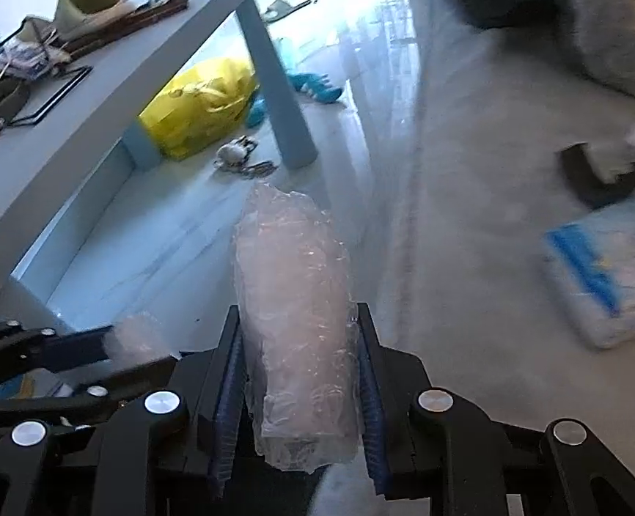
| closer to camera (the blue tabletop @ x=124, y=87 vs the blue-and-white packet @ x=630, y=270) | blue-and-white packet |
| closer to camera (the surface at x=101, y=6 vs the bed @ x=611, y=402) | bed @ x=611, y=402 |
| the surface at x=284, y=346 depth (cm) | 9.7 |
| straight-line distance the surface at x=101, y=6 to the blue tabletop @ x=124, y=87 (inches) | 10.6 |
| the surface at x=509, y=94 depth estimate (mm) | 275 |
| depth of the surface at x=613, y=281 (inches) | 5.9 |
